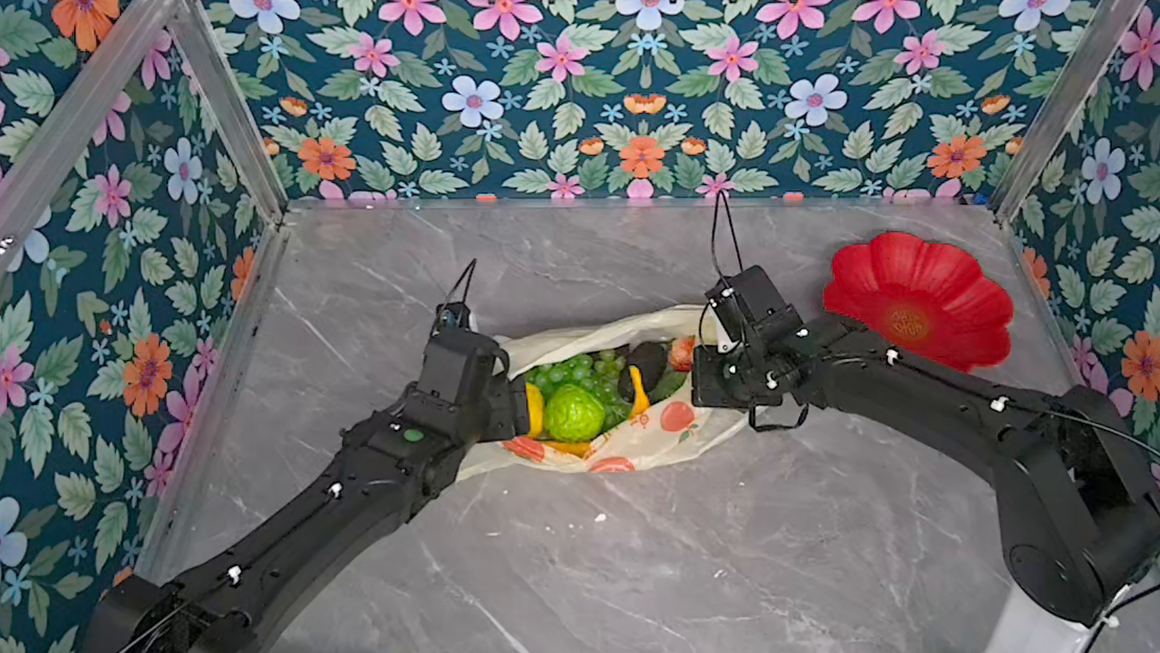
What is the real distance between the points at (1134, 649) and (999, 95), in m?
0.725
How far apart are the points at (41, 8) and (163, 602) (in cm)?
63.9
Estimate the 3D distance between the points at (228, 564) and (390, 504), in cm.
12.9
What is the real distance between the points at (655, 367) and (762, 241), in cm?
31.5
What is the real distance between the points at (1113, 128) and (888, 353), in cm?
66.4
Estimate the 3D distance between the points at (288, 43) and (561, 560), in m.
0.765
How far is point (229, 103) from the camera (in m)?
1.086
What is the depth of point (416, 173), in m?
1.225
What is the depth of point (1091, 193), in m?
1.070
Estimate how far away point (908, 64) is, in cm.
108.1
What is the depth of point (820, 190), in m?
1.255
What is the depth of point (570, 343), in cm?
85.0
